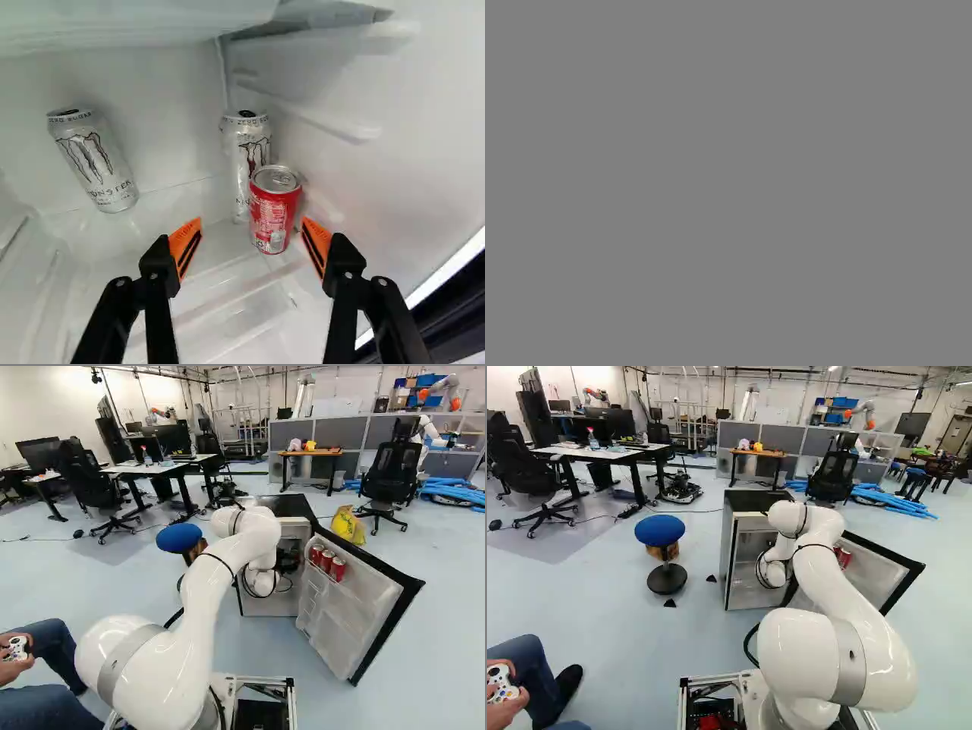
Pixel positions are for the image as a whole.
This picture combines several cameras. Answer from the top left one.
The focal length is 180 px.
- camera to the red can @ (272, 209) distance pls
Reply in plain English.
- 181 mm from the camera.
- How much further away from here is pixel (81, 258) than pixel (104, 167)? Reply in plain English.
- 117 mm.
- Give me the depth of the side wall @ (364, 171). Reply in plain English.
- 147 mm or so.
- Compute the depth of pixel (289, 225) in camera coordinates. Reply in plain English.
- 203 mm or so.
